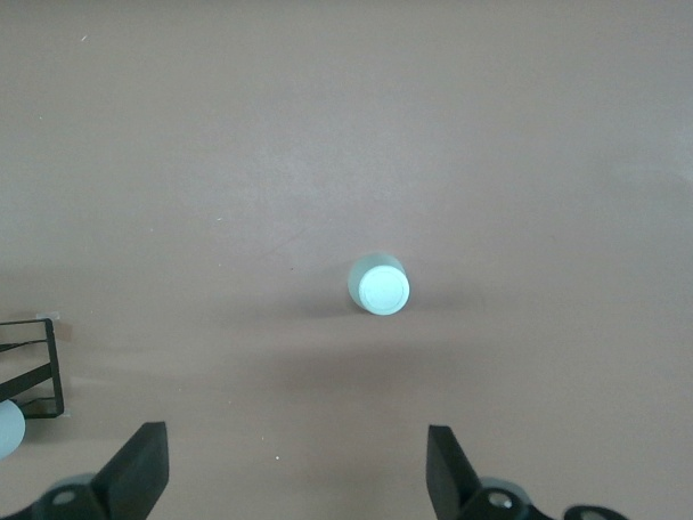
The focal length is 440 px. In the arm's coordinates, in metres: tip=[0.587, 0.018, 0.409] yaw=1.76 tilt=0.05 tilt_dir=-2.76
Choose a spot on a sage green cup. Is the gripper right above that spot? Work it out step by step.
Sage green cup: pixel (380, 284)
Where the gripper would land: (323, 300)
Gap right in the picture ≈ 0.065 m
Gap up in the picture ≈ 0.027 m
Picture right, in the arm's axes = (cos(yaw), sin(yaw)) = (cos(1.76), sin(1.76)) = (-0.188, 0.982)
Picture up, in the arm's axes = (-sin(yaw), cos(yaw)) = (-0.982, -0.188)
Move = gap right * picture right + gap up * picture up = 0.065 * (-0.188, 0.982) + 0.027 * (-0.982, -0.188) = (-0.039, 0.059) m
Target = tip + move = (0.587, 0.018) + (-0.039, 0.059) = (0.548, 0.077) m
Distance to move = sqrt((-0.039)^2 + 0.059^2) = 0.071 m
Lined up (within 0.02 m)? 0.071 >= 0.02, so no
